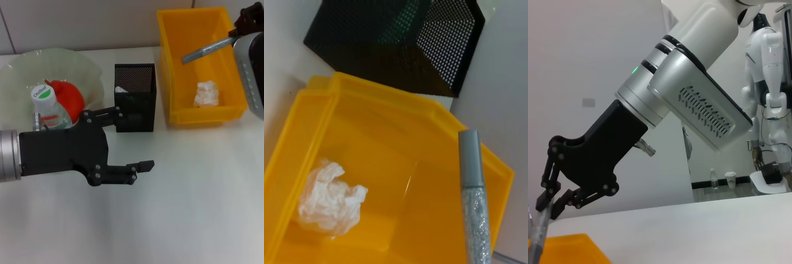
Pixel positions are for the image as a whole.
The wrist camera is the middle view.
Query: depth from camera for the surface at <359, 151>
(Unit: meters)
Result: 0.329 m.
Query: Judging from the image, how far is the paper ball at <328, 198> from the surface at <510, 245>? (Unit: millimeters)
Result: 223 mm.
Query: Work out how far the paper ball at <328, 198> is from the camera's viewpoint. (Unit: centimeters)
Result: 24.7 cm.
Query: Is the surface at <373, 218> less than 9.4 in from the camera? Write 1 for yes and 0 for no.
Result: 0
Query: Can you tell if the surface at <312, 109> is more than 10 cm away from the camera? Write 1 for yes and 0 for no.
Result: 1
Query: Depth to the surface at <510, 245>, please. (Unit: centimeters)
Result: 36.5 cm.
